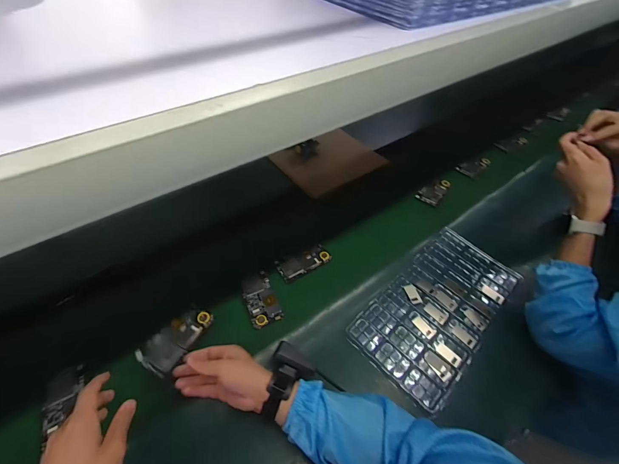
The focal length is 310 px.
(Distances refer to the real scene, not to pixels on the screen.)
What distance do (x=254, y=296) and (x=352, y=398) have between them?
27.7 centimetres

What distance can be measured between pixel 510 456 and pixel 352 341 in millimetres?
276

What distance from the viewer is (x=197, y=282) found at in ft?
2.130

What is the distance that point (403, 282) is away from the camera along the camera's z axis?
66.0 cm

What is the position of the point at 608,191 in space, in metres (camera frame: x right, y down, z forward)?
(0.496, -0.067, 0.510)

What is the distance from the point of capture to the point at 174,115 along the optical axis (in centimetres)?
22.1

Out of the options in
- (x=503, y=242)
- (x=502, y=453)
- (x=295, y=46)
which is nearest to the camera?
(x=295, y=46)

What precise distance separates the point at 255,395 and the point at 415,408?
0.273 meters

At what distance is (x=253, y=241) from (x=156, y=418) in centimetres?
37.4

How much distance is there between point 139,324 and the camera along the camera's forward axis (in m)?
0.596

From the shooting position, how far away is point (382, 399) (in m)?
0.452

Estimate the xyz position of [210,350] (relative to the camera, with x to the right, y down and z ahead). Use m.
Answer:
(-0.167, 0.199, 0.514)

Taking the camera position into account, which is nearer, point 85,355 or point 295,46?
point 295,46

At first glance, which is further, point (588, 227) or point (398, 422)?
point (588, 227)

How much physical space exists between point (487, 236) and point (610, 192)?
0.336m

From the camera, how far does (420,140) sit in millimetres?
1138

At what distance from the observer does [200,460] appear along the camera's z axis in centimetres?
54.1

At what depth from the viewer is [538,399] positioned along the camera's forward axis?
76.7 centimetres

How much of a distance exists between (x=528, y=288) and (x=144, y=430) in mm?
818

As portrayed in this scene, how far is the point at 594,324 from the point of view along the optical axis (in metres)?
0.495

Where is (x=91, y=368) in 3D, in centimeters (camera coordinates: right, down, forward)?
(-38.6, 24.1, 54.3)

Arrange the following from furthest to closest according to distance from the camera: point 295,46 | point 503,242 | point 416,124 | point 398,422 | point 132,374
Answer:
point 416,124 > point 503,242 > point 132,374 > point 398,422 > point 295,46

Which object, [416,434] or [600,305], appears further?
[600,305]
